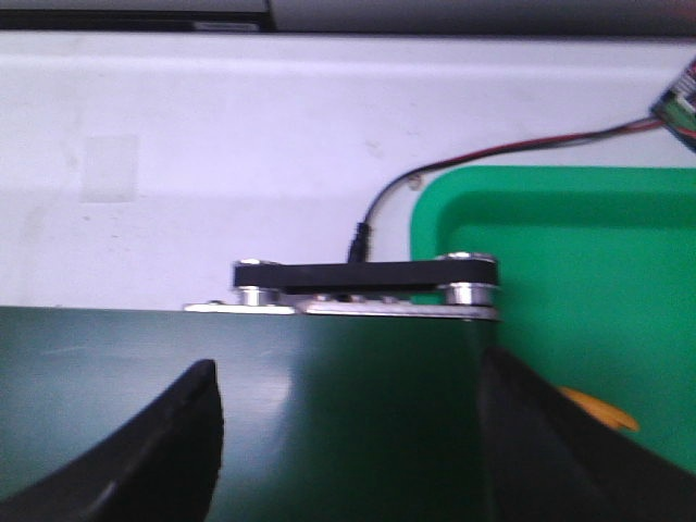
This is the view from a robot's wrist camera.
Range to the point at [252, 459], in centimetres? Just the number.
20.2
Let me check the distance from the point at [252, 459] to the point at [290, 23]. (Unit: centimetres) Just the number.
25.0
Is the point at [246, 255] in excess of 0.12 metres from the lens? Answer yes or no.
yes
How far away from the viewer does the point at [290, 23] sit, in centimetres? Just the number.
32.8
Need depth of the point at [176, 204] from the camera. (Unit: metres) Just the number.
0.298
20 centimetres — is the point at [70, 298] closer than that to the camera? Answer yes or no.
no
